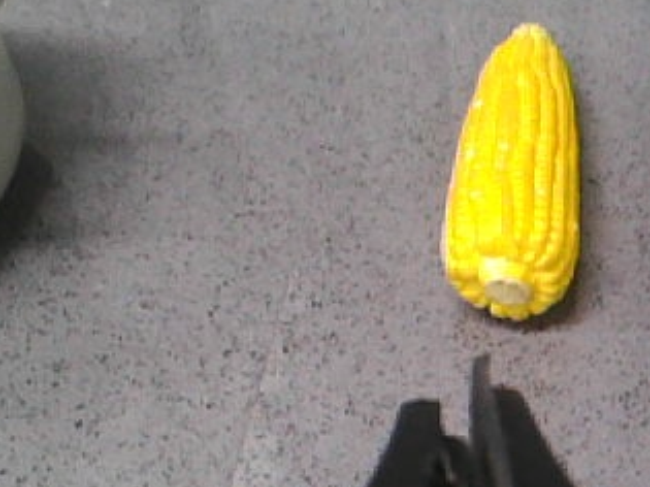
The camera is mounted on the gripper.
sensor-to-bright yellow corn cob distance: 38 cm.
grip width for the bright yellow corn cob: 5 cm.
